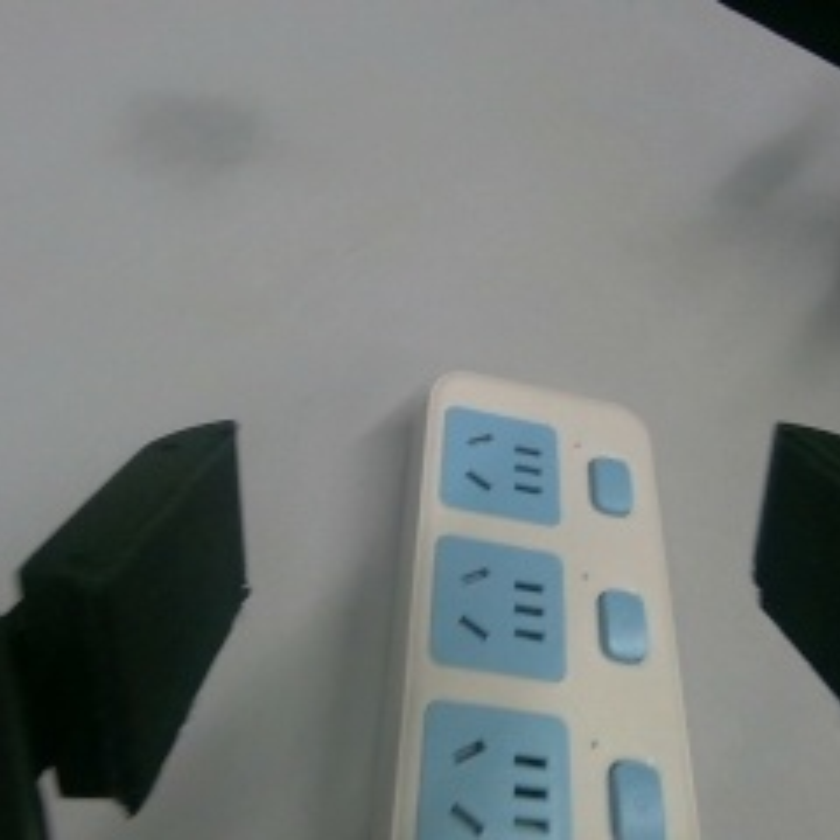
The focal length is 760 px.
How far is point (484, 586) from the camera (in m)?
0.192
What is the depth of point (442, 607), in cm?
18.6
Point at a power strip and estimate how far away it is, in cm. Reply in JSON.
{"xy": [540, 754], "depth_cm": 17.2}
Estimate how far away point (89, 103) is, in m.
0.304
